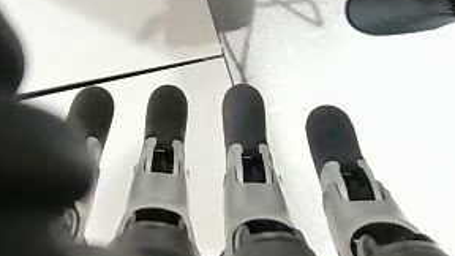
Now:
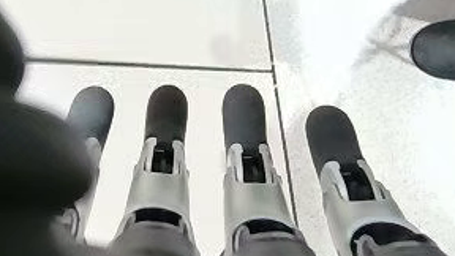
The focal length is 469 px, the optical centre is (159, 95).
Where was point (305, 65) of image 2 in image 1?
[249, 42]
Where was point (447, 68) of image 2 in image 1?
[381, 25]
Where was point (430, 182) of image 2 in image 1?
[382, 132]
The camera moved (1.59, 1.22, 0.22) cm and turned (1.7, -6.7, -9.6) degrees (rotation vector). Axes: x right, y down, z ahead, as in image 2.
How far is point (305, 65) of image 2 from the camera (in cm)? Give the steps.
In image 1: (249, 42)
Lens distortion: small
Corrected for the turn = (249, 42) rotated by (-1.7, 6.7, 9.6) degrees = (314, 75)
Shift in y = 75 - 65 = 10 px
Pixels from centre = 75 - 95 = -20 px
Depth = (focal length * move down - pixels from centre * move ahead) / shift = (469 * 1.22 - (-20) * 0.22) / 10 = (572.18 - (-4.4)) / 10 = 576.58 / 10 = 57.7 cm
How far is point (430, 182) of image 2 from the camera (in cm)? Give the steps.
In image 1: (382, 132)
Lens distortion: small
Corrected for the turn = (382, 132) rotated by (-1.7, 6.7, 9.6) degrees = (443, 193)
Shift in x = 443 - 430 = 13 px
Pixels from centre = 443 - 159 = 284 px
Depth = (focal length * move right - pixels from centre * move ahead) / shift = (469 * 1.59 - 284 * 0.22) / 13 = (745.71 - 62.48) / 13 = 683.23 / 13 = 52.6 cm
